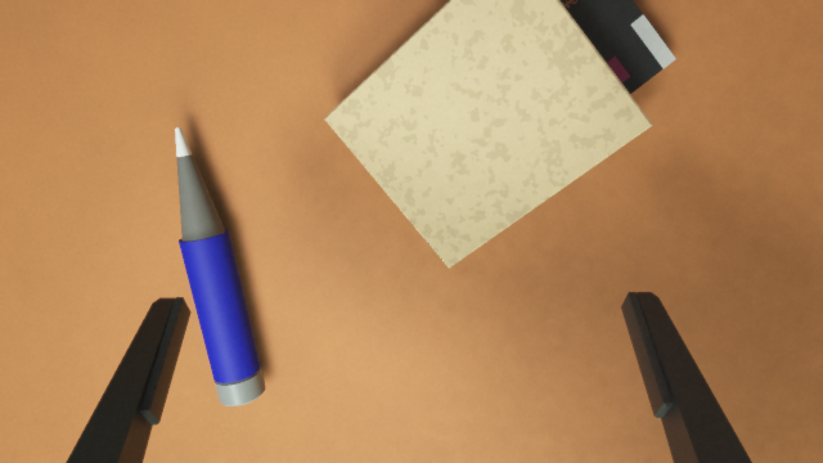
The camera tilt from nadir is 15 deg.
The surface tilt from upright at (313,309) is 90 deg.
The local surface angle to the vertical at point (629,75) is 90 deg.
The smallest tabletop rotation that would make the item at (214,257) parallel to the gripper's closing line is 81 deg.
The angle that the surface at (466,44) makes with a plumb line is 81 deg.
